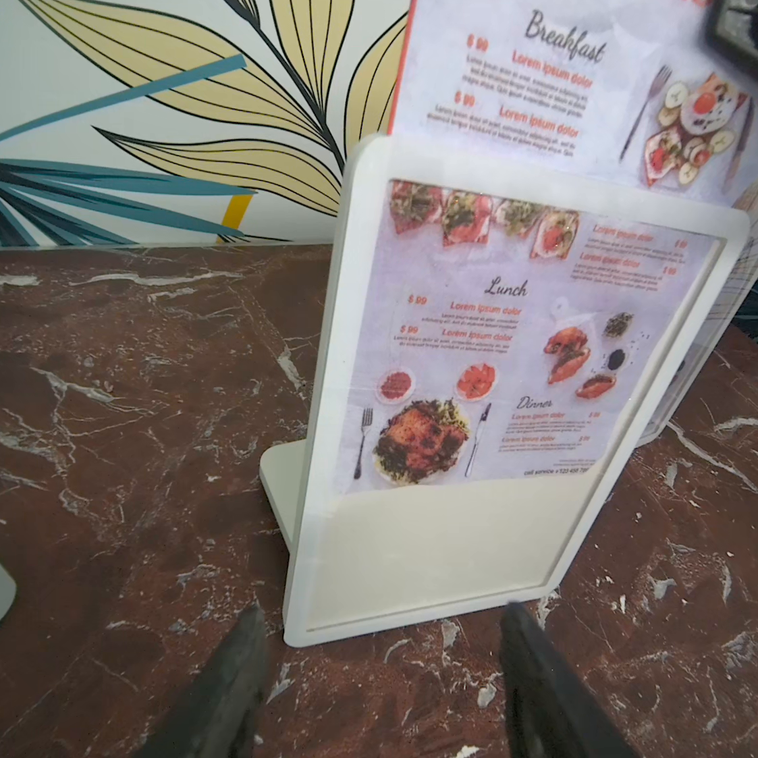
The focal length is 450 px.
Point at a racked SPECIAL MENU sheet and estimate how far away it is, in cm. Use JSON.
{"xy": [525, 302], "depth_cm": 16.5}
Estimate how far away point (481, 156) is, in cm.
13.7
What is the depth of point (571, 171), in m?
0.15
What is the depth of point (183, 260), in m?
0.41
